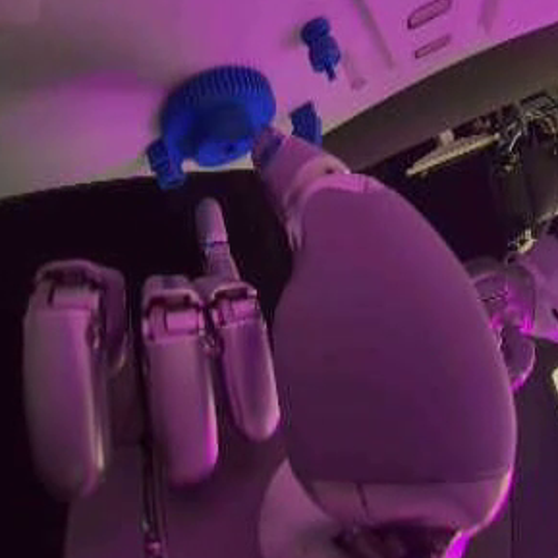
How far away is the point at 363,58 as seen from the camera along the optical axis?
0.13 metres

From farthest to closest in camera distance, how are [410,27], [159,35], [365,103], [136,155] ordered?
[365,103] → [136,155] → [410,27] → [159,35]

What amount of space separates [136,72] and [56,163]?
67mm

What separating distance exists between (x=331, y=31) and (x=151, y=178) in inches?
5.85

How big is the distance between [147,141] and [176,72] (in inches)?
2.08

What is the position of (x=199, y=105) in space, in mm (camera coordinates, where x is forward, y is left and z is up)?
(101, 35, 60)

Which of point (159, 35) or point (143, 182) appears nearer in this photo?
point (159, 35)

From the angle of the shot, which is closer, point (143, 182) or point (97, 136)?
point (97, 136)

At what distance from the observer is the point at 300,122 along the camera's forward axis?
16.7cm

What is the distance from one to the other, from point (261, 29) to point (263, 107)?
0.03 metres

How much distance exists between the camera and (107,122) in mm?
97

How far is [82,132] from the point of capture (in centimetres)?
9.2

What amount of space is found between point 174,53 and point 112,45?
2.4 centimetres

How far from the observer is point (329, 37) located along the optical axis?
0.09 metres

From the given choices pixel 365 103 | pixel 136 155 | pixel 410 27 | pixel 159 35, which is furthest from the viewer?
pixel 365 103

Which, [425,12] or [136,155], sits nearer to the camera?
[425,12]

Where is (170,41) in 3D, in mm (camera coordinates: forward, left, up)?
(72, 39, 67)

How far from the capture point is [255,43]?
0.298ft

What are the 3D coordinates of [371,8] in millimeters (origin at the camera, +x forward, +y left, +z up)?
(77, -37, 86)

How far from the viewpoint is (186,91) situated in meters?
0.10

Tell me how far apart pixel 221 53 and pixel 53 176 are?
0.11 meters

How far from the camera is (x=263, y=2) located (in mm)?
71

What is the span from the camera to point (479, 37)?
4.42 inches
